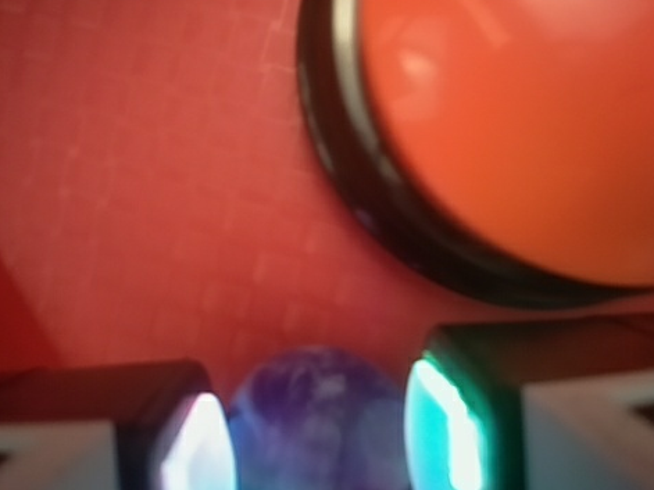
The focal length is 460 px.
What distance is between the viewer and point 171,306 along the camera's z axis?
3.44 inches

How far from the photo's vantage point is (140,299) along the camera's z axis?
0.287 ft

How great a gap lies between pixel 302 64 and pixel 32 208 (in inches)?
2.35

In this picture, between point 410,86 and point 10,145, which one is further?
point 10,145

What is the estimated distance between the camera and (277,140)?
84mm

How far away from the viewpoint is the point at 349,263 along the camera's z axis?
0.283 feet

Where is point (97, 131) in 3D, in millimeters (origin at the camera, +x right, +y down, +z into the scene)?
(-44, -22, 85)

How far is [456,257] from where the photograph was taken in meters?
0.066

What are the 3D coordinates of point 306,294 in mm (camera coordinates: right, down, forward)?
(-4, 9, 87)

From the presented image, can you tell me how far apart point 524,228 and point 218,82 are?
0.060 meters

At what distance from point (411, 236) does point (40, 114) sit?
0.242ft

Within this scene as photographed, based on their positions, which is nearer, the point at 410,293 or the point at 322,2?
the point at 322,2

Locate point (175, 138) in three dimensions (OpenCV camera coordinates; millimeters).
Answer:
(-28, -20, 85)

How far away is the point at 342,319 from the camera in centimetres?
8.7

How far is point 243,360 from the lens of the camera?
0.289ft

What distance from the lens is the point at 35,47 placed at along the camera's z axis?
8.3 cm

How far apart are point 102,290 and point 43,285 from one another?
0.48 inches

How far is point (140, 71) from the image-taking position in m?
0.083

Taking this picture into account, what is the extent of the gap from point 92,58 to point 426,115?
6.8cm

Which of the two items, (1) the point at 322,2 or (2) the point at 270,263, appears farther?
(2) the point at 270,263

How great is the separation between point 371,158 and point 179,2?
5.2 centimetres
